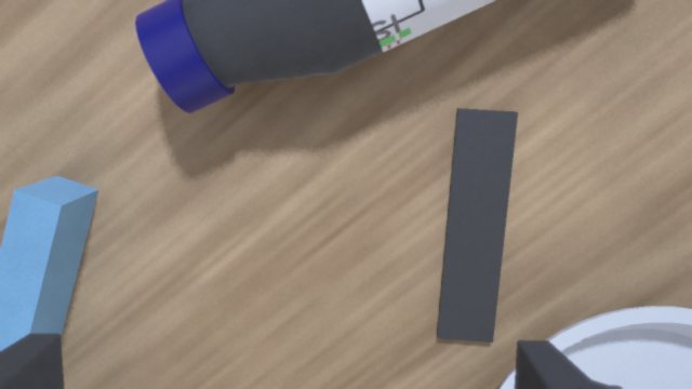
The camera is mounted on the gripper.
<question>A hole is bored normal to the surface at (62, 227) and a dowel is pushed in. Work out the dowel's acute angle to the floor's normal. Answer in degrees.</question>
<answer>90°.</answer>
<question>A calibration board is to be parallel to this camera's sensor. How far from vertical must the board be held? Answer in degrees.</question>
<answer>78°.</answer>
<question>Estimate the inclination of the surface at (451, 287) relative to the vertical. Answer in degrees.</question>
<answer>90°.</answer>
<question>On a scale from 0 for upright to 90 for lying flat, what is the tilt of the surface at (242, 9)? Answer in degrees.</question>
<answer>72°.</answer>
